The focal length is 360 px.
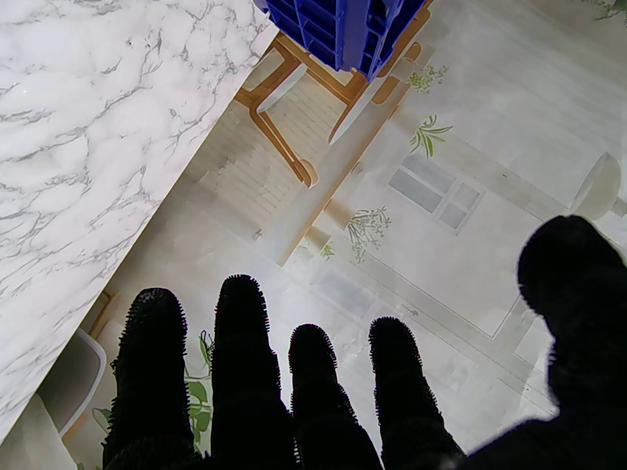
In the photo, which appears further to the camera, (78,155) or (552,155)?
(552,155)

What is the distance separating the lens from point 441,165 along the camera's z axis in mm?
630

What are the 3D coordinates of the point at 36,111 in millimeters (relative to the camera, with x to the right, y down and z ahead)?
(-170, -76, 230)

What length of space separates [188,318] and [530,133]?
665mm

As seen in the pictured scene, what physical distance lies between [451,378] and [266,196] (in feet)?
1.411

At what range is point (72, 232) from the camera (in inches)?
14.03

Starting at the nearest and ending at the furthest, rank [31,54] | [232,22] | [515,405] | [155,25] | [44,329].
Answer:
[31,54]
[155,25]
[232,22]
[44,329]
[515,405]

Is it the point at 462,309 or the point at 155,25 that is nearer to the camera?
the point at 155,25

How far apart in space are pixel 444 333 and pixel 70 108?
0.572m

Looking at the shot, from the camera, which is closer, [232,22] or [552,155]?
[232,22]

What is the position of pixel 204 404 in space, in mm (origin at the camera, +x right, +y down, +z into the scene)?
(-156, 246, 523)

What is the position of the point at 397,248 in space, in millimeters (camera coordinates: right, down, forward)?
(147, 24, 614)

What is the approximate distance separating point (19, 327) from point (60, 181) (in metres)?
0.195

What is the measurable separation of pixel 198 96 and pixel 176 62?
0.236 ft

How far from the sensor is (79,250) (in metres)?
0.388

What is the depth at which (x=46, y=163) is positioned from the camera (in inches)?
10.52

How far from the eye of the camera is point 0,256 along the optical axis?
0.946 feet

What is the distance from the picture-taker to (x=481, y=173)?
0.623 m

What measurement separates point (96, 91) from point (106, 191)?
123 millimetres

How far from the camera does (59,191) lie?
30.1 centimetres

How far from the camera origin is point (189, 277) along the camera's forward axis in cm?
54.5

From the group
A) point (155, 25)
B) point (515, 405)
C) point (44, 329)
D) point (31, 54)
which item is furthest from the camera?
point (515, 405)

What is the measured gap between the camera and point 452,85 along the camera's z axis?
65.0 cm
